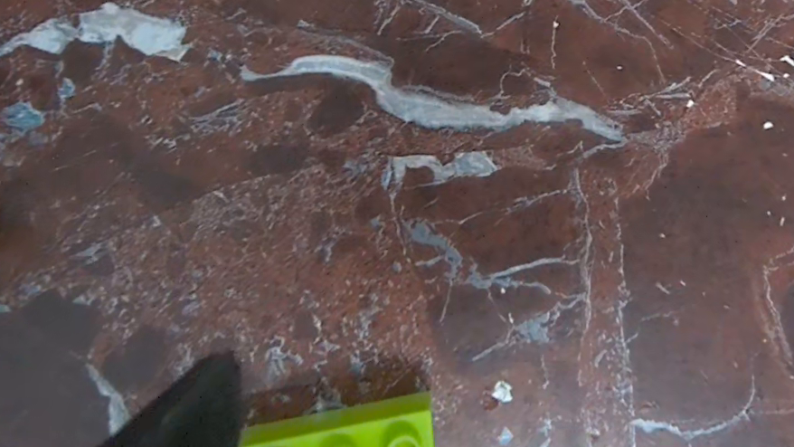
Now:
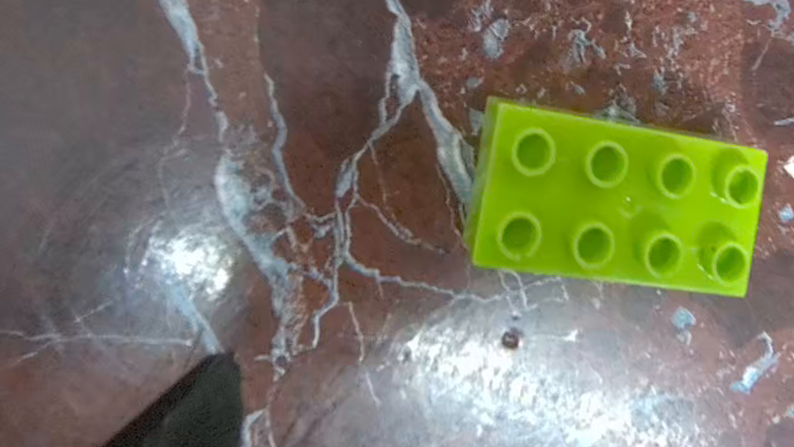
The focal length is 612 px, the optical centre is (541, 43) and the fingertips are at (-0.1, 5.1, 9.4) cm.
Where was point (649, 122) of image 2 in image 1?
[355, 403]
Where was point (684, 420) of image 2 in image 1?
out of view
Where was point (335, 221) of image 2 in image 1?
out of view
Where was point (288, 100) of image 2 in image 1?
out of view
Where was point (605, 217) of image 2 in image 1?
out of view
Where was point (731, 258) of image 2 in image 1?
out of view
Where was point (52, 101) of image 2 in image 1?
out of view
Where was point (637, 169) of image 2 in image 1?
out of view
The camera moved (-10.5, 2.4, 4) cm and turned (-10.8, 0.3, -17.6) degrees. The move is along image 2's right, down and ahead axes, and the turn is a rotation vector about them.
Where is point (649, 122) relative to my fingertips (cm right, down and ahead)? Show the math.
Same point in image 1: (355, 403)
Lens distortion: small
With the camera's turn undone = (355, 403) rotated by (10.8, -0.3, 17.6) degrees = (290, 198)
Parallax in x = 290 - 649 = -359 px
Pixels from centre = 290 - 541 = -251 px
Depth = (focal length * move right - pixels from centre * move ahead) / parallax = (612 * (-10.5) - (-251) * 4) / (-359) = (-6426 - (-1004)) / (-359) = -5422 / (-359) = 15.1 cm
Right of the camera: about 2.7 cm
Down from the camera: about 1.8 cm
From the fingertips = (right, down, depth) - fingertips = (2.7, 1.8, 15.1) - (-0.1, 5.1, 9.4) = (2.8, -3.3, 5.7) cm
If I closed now, would that point be between the fingertips? no
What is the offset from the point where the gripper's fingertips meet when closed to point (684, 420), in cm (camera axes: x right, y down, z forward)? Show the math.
Same point in image 1: out of view, so can't triangulate
Depth by eye: about 15.7 cm
Right of the camera: about 3.7 cm
Down from the camera: about 9.1 cm
From the fingertips = (right, down, depth) - fingertips = (3.7, 9.1, 15.7) - (-0.1, 5.1, 9.4) = (3.8, 4.0, 6.3) cm
If I closed now, would that point be between the fingertips? no
